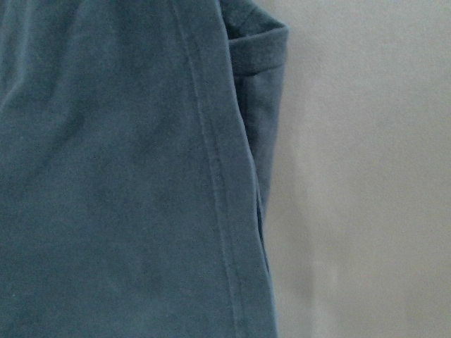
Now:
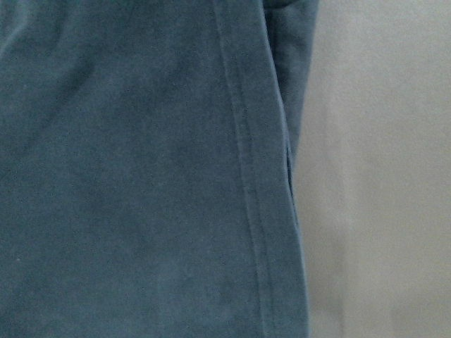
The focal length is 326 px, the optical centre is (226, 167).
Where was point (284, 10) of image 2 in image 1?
[253, 79]
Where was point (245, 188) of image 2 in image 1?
[221, 233]
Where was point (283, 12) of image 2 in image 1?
[252, 80]
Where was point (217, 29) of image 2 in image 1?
[194, 92]
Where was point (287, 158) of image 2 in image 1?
[258, 209]
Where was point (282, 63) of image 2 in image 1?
[252, 124]
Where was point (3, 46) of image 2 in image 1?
[2, 100]
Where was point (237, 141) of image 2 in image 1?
[213, 191]
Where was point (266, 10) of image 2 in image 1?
[237, 78]
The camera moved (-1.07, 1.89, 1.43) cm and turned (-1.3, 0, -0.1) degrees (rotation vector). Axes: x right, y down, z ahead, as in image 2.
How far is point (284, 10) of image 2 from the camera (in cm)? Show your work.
Same point in image 1: (253, 79)
Lens distortion: small
With the camera's turn undone = (253, 79) rotated by (1.3, 0, 0.1) degrees = (253, 71)
Disparity in y = 71 - 10 = 61 px
Pixels from centre = 71 - 167 = -96 px
Depth = (focal length * move down - pixels from centre * move ahead) / disparity = (326 * 1.89 - (-96) * 1.43) / 61 = (616.14 - (-137.28)) / 61 = 753.42 / 61 = 12.4 cm
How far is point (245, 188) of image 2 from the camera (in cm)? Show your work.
Same point in image 1: (221, 233)
Lens distortion: small
With the camera's turn undone = (221, 233) rotated by (1.3, 0, 0.1) degrees = (221, 225)
Disparity in y = 225 - 188 = 37 px
Pixels from centre = 225 - 167 = 58 px
Depth = (focal length * move down - pixels from centre * move ahead) / disparity = (326 * 1.89 - 58 * 1.43) / 37 = (616.14 - 82.94) / 37 = 533.2 / 37 = 14.4 cm
